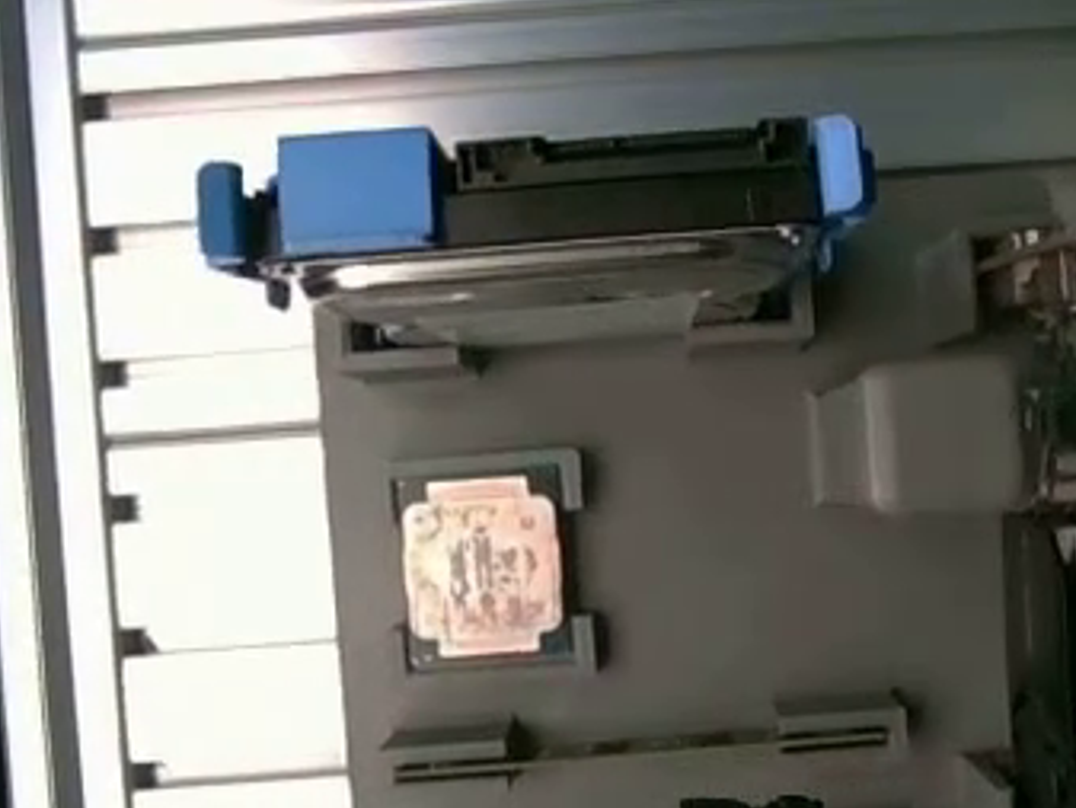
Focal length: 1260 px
Judging by the image, how wide do you think the square silver processor chip at (477, 534) is? -> 1.7 inches or so.
Depth of the square silver processor chip at (477, 534) from the viewer? -> I'd say 13.7 inches.
